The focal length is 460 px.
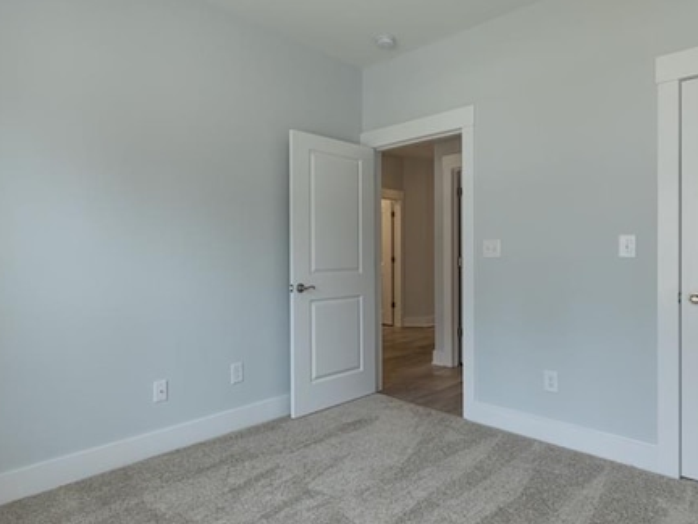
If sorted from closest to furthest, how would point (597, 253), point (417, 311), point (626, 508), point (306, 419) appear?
point (626, 508)
point (597, 253)
point (306, 419)
point (417, 311)

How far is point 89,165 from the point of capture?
228cm

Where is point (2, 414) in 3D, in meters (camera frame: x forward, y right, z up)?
(2.04, -1.57, -0.69)

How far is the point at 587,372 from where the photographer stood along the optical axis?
257 centimetres

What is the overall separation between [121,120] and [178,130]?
32cm

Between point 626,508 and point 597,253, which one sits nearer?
point 626,508

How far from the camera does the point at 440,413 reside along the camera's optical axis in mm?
3197

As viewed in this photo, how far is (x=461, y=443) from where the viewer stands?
2.68m

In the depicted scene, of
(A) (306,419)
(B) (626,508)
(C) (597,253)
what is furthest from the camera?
(A) (306,419)

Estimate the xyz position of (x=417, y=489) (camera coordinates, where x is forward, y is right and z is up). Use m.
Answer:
(2.16, 0.32, -1.07)

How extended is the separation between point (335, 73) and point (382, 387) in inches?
100

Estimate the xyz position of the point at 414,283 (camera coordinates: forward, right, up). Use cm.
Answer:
(741, 105, -35)

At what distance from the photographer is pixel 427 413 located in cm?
320

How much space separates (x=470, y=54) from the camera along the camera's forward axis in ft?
9.97

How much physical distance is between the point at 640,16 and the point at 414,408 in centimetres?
269

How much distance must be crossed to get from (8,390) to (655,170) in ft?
10.7

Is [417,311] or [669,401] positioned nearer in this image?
[669,401]

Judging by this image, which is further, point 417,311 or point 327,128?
point 417,311

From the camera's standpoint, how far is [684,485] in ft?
7.19

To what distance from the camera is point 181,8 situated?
264 centimetres

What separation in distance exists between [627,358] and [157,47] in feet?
10.0

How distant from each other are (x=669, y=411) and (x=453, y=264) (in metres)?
2.60

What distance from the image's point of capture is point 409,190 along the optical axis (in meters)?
7.43
